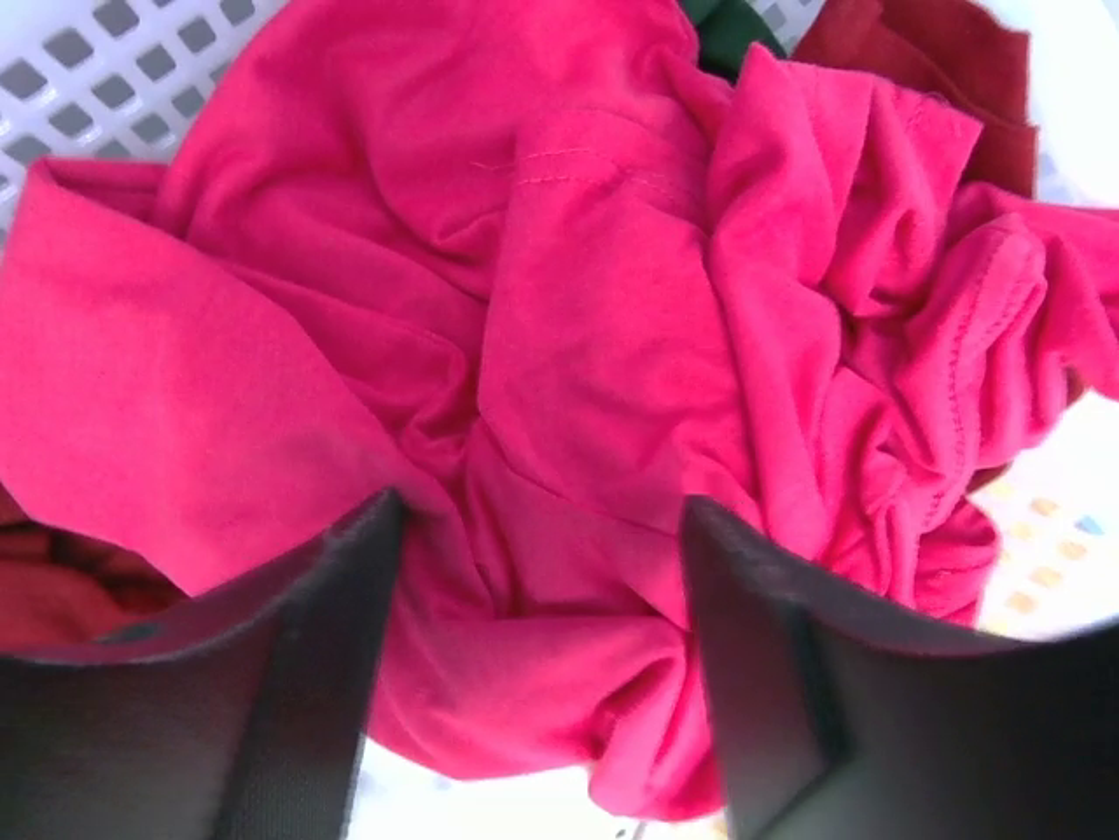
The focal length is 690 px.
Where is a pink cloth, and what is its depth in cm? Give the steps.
Position in the image: (479, 258)
Opposite edges: (199, 122), (967, 618)
Span in the image = sqrt((967 - 199)**2 + (618 - 122)**2) = 914 px
Actual span ~ 22.8 cm
Distance = focal length * actual span / span in the image = 690 * 22.8 / 914 = 17.2 cm
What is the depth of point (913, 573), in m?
0.175
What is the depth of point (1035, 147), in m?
0.169
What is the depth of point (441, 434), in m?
0.154
